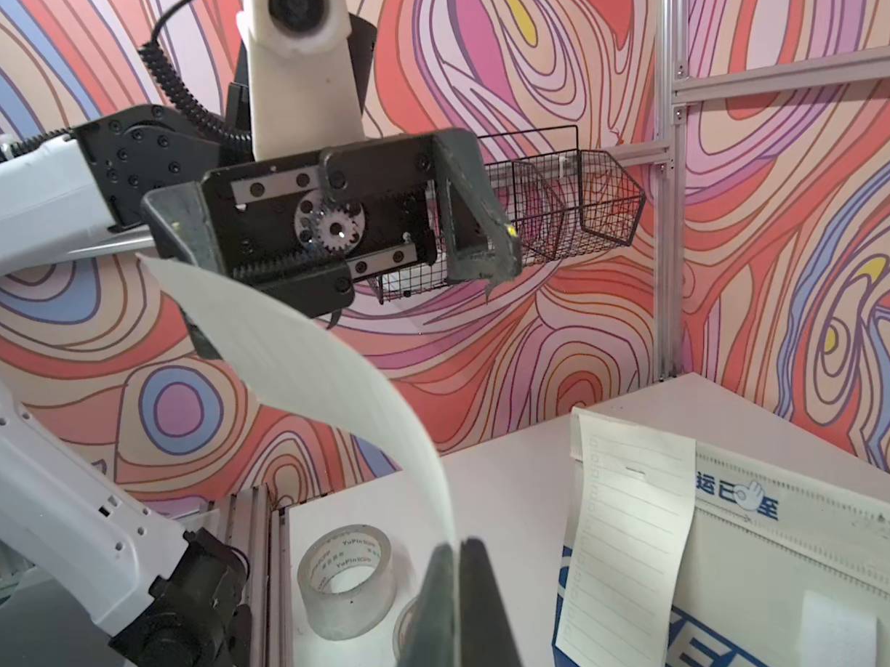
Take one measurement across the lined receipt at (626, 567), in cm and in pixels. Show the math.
Real span ≈ 6.9 cm
Endpoints: (570, 563), (678, 571)
Span in the image = √((678 - 570)² + (571 - 563)²) = 108 px
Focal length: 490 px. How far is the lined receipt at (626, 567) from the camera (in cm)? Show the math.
Distance = focal length · real span / span in the image = 490 · 6.9 / 108 = 31.3 cm
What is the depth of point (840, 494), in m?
0.227
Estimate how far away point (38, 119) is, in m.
0.546
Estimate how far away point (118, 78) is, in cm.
56.3
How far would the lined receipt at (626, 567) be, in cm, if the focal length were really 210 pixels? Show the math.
Distance = focal length · real span / span in the image = 210 · 6.9 / 108 = 13.4 cm
